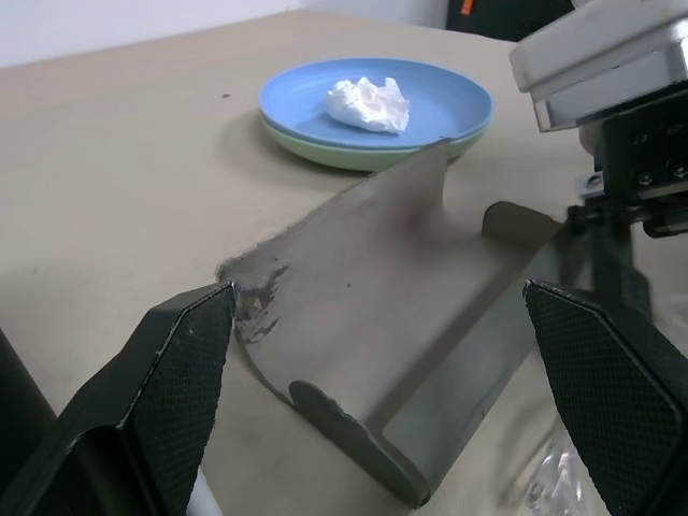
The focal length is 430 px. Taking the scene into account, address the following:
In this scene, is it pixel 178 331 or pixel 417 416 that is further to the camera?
pixel 417 416

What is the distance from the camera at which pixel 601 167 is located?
5.97 inches

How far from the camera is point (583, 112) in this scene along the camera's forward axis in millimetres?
142

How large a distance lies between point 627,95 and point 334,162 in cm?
20.3

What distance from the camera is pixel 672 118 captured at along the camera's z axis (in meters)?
0.129

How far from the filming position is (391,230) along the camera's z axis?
238 mm

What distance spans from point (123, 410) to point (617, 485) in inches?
3.02

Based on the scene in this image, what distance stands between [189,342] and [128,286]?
167 mm

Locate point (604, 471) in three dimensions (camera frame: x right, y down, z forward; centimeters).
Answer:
(4.4, 3.6, 7.0)

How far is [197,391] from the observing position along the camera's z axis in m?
0.076

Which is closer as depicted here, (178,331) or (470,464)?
(178,331)

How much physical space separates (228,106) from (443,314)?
0.332 meters

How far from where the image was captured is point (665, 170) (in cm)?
13.5

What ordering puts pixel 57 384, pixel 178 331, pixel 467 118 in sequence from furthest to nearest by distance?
pixel 467 118, pixel 57 384, pixel 178 331

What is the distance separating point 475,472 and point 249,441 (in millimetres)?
78

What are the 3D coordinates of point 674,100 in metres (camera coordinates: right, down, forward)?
(0.101, -0.049, 0.126)

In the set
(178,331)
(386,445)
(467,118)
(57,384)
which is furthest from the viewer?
(467,118)

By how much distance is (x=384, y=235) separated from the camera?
0.770 feet

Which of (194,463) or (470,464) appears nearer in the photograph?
(194,463)

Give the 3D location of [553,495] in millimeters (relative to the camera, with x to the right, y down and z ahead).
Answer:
(67, 75, 133)

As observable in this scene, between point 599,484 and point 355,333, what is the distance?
12.7 centimetres

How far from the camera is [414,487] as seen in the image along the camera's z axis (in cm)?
12.2

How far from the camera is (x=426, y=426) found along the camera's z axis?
0.129m
